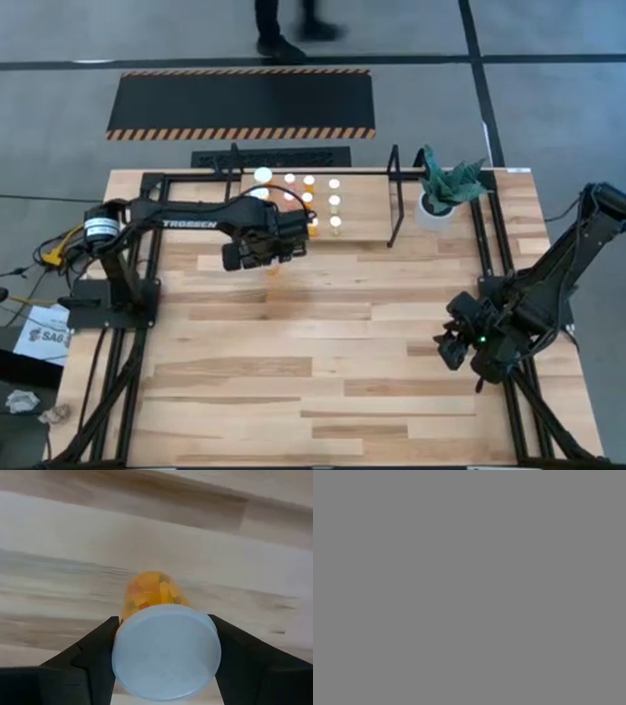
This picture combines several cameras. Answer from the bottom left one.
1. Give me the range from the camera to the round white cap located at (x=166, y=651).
Approximately 80 millimetres
